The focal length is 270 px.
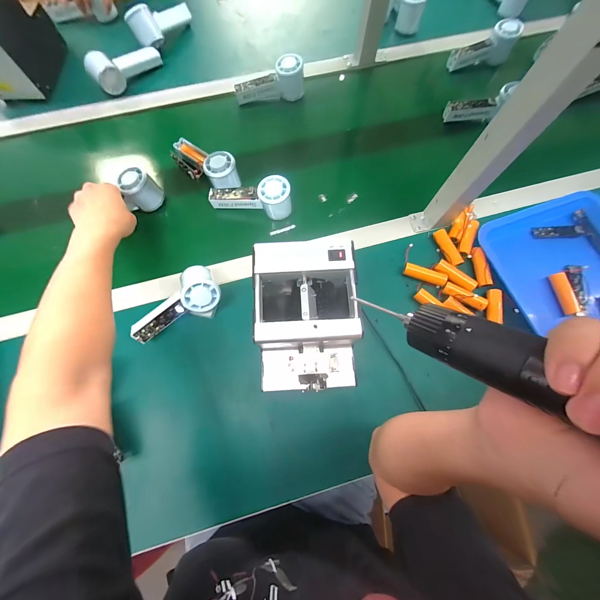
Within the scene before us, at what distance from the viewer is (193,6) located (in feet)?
2.249

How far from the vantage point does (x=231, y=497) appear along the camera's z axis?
16.07 inches

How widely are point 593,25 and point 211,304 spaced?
492 millimetres

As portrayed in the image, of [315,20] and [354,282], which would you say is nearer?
[354,282]

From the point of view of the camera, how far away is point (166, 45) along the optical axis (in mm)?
636

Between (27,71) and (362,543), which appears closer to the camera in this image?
(362,543)

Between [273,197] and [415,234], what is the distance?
275 mm

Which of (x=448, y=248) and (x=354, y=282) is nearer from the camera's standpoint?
(x=354, y=282)

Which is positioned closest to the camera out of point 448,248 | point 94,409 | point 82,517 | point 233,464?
point 82,517

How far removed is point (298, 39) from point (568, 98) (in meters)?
0.657

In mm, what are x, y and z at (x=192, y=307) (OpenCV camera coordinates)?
(-166, 12, 411)

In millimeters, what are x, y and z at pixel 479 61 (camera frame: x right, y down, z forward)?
(434, -578, 643)

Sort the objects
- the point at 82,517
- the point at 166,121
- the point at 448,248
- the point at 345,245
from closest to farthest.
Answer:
the point at 82,517
the point at 345,245
the point at 448,248
the point at 166,121

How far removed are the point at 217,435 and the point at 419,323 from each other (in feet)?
1.293

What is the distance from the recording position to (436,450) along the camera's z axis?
0.216 metres

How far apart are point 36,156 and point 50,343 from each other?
0.832 m

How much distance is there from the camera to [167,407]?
1.395ft

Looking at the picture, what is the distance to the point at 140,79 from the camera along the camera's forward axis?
60.3 cm

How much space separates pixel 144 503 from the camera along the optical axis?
384mm

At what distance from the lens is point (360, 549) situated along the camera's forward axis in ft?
1.097

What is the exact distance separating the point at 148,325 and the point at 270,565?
0.341m

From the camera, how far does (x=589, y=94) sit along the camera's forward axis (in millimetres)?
609

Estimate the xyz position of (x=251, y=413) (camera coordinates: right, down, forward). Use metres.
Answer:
(-0.081, 0.188, 0.441)
